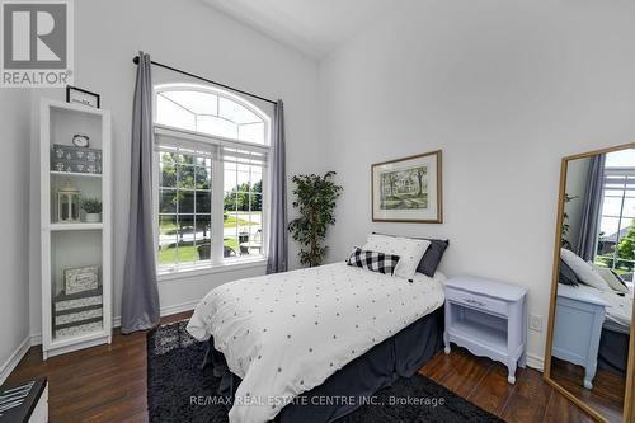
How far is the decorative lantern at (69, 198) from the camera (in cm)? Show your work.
Opposite edges: (68, 179), (67, 222)
True size ≈ 36.4 cm
Apparent size = √((68 − 67)² + (222 − 179)²) = 43 px
Focal length ≈ 250 px
Distance from the camera = focal length × true size / apparent size = 250 × 36.4 / 43 = 211.6 cm
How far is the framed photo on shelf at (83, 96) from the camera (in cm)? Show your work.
Opposite edges: (65, 93), (100, 100)
True size ≈ 31.7 cm
Apparent size = √((100 − 65)² + (100 − 93)²) = 36 px
Distance from the camera = focal length × true size / apparent size = 250 × 31.7 / 36 = 220.1 cm
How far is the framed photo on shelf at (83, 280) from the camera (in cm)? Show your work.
Opposite edges: (63, 280), (99, 280)
True size ≈ 30.7 cm
Apparent size = 99 − 63 = 36 px
Distance from the camera = focal length × true size / apparent size = 250 × 30.7 / 36 = 213.2 cm
